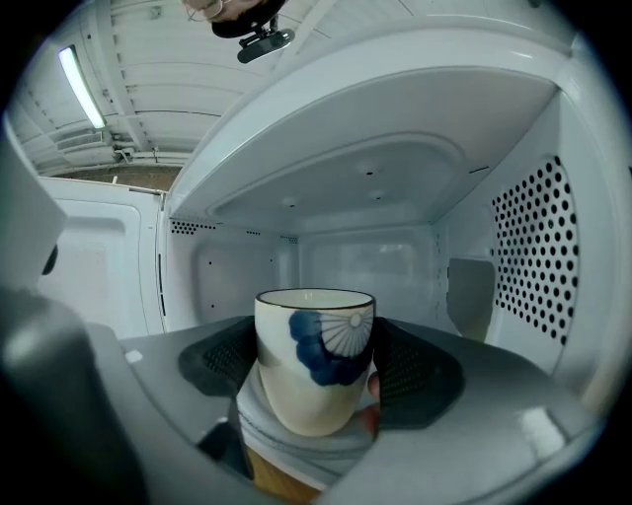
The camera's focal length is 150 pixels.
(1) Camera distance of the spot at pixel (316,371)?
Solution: Approximately 5.8 centimeters
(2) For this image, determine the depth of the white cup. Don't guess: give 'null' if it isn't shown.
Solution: Approximately 5.8 centimeters
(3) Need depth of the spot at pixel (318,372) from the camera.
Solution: Approximately 5.8 centimeters
